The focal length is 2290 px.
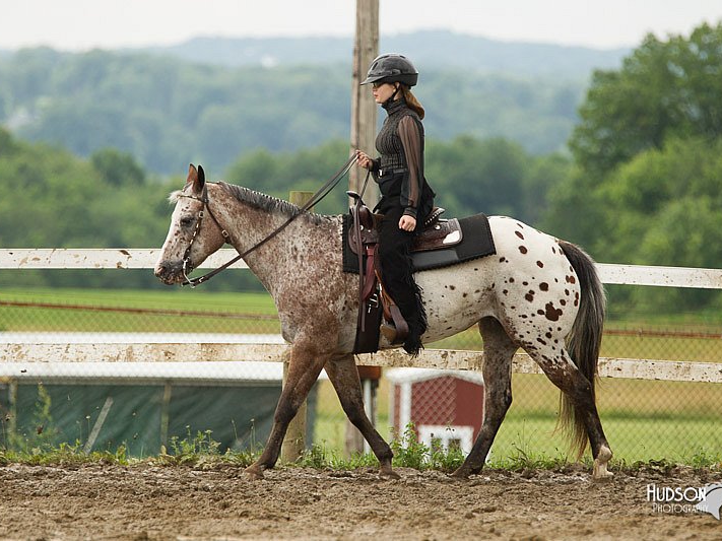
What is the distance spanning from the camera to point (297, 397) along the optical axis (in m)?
14.6

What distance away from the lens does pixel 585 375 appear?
15.4 m

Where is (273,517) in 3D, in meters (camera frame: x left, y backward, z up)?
(0.47, -12.36, -1.33)

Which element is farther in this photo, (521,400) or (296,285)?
(521,400)

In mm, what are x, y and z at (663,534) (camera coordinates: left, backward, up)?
(-1517, -11485, -1324)

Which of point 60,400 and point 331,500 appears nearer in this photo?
point 331,500

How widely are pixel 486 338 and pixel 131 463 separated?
2.70m

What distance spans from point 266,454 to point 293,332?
814 millimetres

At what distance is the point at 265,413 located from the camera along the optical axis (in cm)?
2808

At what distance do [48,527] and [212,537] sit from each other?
103cm

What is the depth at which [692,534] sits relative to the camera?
11431 mm

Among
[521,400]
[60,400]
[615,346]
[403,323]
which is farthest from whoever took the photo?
[521,400]

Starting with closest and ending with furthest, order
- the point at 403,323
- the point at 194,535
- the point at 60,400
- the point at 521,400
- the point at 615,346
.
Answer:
the point at 194,535 < the point at 403,323 < the point at 60,400 < the point at 615,346 < the point at 521,400

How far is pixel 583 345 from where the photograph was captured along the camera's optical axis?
50.3 feet

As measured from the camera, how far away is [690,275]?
1624 cm

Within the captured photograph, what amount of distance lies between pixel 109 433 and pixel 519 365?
34.5 ft

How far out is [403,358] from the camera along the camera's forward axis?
16594mm

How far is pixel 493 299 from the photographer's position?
593 inches

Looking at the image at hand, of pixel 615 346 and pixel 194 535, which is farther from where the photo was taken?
pixel 615 346

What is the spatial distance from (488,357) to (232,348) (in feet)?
6.51

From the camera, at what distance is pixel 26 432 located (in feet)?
74.5

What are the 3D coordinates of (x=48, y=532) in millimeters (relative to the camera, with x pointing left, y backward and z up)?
(1598, -11702, -1339)

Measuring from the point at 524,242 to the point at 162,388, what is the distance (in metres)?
13.1
